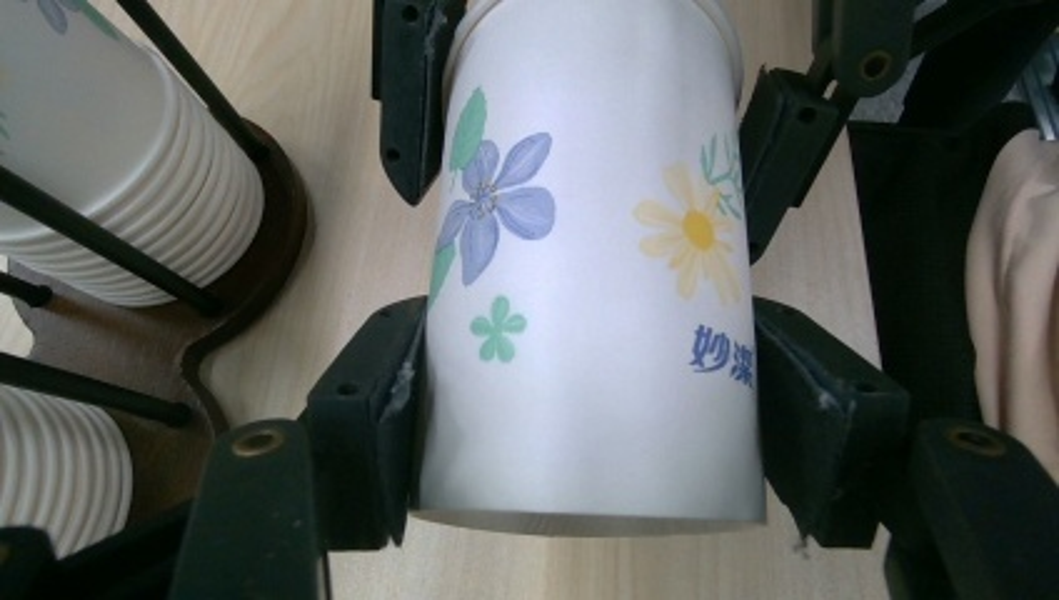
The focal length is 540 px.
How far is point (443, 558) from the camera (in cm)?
16.8
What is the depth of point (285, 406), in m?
0.19
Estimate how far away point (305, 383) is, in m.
0.19
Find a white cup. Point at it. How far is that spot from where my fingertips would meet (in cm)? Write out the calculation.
Where the fingertips would meet: pixel (576, 336), depth ~ 11.4 cm
White cup: pixel (590, 413), depth ~ 5.9 cm
Ahead = object depth - fingertip depth = 5.9 - 11.4 = -5.5 cm
Right of the fingertips ~ -0.3 cm
Down from the fingertips ~ 0.5 cm
Total distance = sqrt(ahead**2 + right**2 + down**2) = sqrt((-5.5)**2 + (-0.3)**2 + 0.5**2) = 5.5 cm
